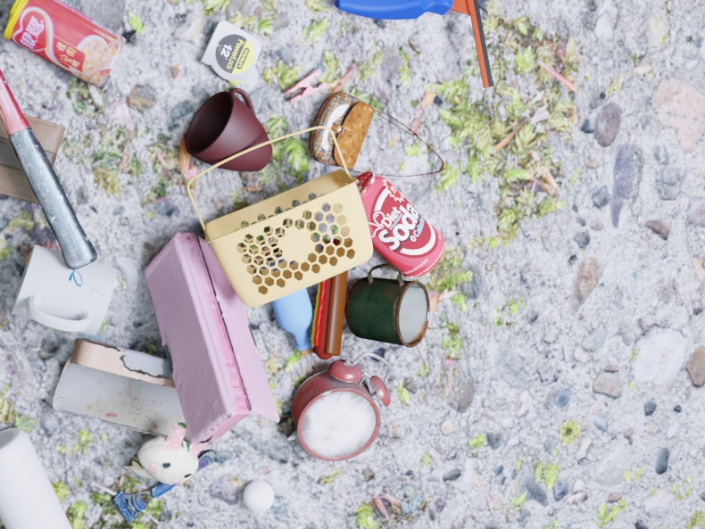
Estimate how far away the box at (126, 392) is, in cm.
99.7
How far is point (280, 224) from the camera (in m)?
0.888
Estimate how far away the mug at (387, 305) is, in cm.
105.0
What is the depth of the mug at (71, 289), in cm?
93.4
